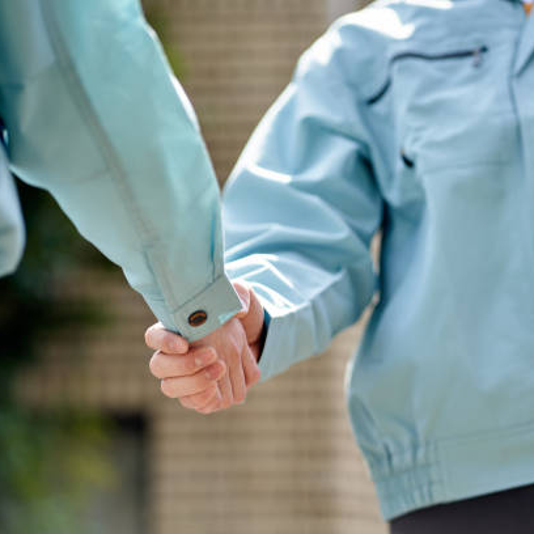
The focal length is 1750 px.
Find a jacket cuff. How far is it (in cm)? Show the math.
Position in the image: (200, 310)
Edges: (162, 325), (238, 297)
Size in pixels = √((238 - 162)² + (325 - 297)²) = 81 px
Actual size ≈ 9.5 cm
Depth = focal length × actual size / size in pixels = 1750 × 9.5 / 81 = 205.2 cm
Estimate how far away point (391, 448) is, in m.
2.338
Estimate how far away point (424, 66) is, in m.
2.407
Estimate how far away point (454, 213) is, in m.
2.322
